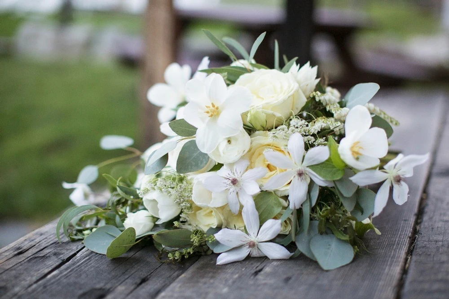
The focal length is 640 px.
Compute the depth of the bridal bouquet in camera coordinates. Tell me briefly. -> 69.8 cm from the camera.
Depth check: is the point at column 63, row 238 in front of the white flower petal near column 369, row 177 from the camera's point of view? -> no
If you measured straight from the white rose near column 273, row 95 to the bridal bouquet near column 248, row 168 with a ruler, what would you get? Tell me briefly. -> About 8.4 cm.
